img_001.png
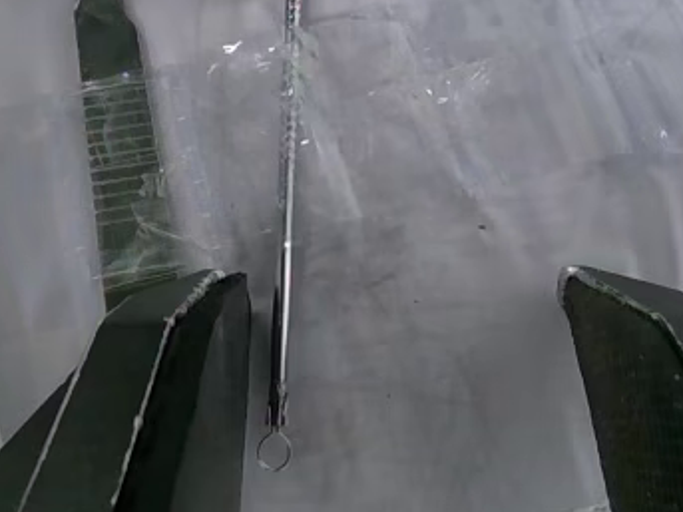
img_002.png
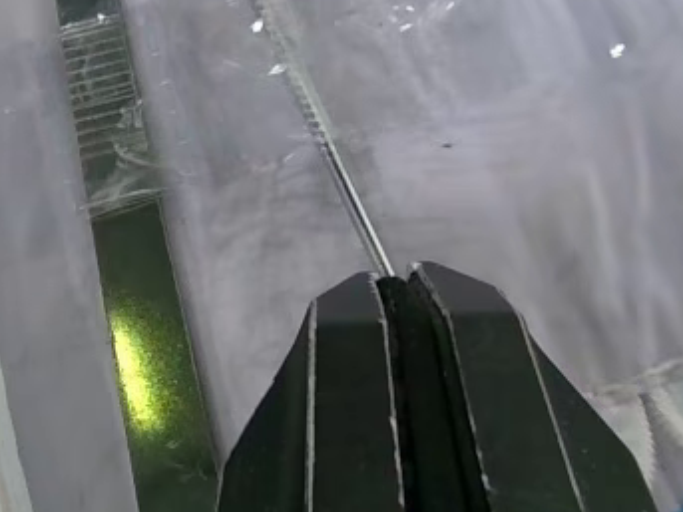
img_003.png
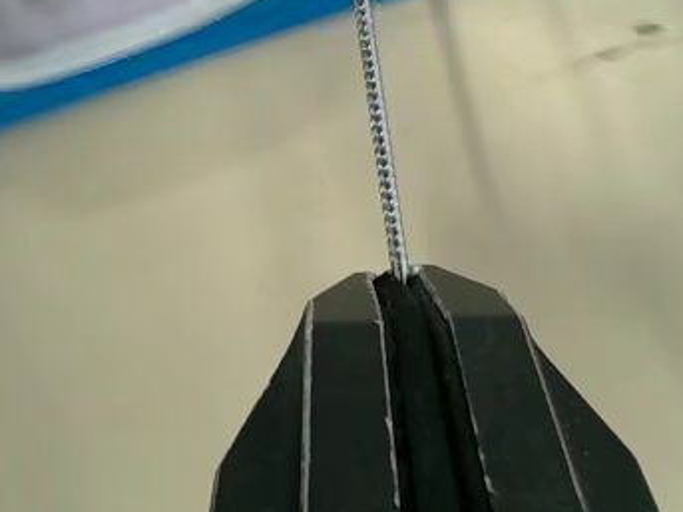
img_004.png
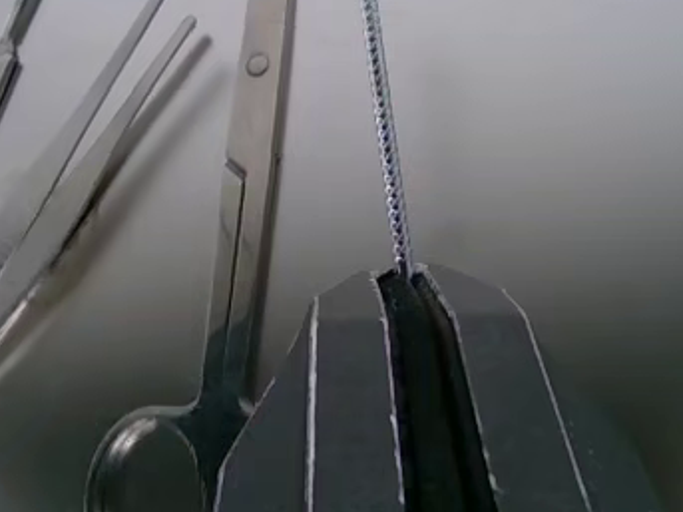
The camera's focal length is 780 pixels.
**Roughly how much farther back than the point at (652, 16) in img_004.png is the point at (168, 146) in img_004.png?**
0.8 inches

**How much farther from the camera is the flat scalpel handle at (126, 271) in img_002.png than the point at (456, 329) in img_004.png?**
1.5 inches

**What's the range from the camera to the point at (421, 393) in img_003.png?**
2.9 inches

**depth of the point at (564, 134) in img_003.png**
5.4 inches

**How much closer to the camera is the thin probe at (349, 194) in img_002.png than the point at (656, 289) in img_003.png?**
0.9 inches

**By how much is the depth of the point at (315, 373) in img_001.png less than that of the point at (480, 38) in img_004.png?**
1.3 inches

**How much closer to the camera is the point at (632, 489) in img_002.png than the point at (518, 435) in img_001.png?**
1.6 inches

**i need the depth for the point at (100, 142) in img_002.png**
4.6 inches

